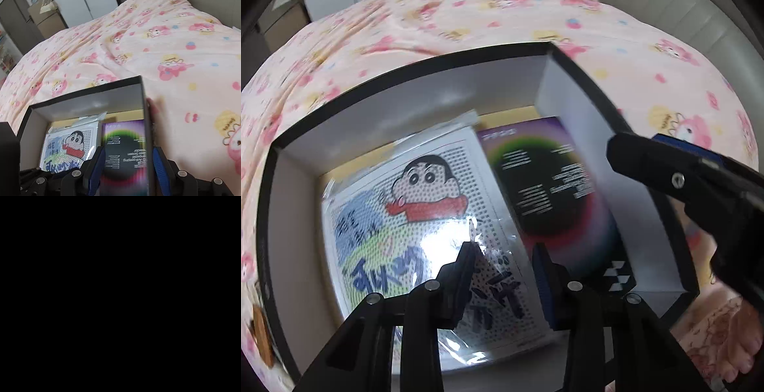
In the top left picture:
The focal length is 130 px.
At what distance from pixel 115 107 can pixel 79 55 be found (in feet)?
1.30

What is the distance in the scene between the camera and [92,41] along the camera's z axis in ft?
1.96

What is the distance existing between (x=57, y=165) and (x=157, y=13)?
660mm

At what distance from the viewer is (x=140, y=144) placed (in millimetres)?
190

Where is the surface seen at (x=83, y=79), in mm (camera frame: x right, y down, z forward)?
(-122, -63, 399)

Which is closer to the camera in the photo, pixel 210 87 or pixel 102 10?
pixel 210 87

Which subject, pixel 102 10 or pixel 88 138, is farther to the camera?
pixel 102 10

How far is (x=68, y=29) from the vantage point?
851 mm

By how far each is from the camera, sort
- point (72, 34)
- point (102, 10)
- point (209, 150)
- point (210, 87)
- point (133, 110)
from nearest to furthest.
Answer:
1. point (209, 150)
2. point (210, 87)
3. point (133, 110)
4. point (72, 34)
5. point (102, 10)

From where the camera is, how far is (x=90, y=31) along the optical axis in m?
0.70

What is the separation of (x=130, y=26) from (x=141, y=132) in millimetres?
528

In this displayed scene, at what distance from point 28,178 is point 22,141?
0.17 m

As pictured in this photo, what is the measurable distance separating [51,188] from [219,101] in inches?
9.34

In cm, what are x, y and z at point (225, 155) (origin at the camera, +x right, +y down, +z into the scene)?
(14.0, 7.2, 11.2)

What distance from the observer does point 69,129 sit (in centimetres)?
25.1

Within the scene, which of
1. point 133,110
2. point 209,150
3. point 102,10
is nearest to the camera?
point 209,150

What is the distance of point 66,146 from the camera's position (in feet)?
0.74

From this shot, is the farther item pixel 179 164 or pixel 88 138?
pixel 88 138

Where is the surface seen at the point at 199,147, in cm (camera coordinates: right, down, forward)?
(11.7, 6.9, 14.9)

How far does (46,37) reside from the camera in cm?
160.9

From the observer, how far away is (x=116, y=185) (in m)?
0.16

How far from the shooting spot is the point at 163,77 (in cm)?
26.9

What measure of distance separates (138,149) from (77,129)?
0.13 meters
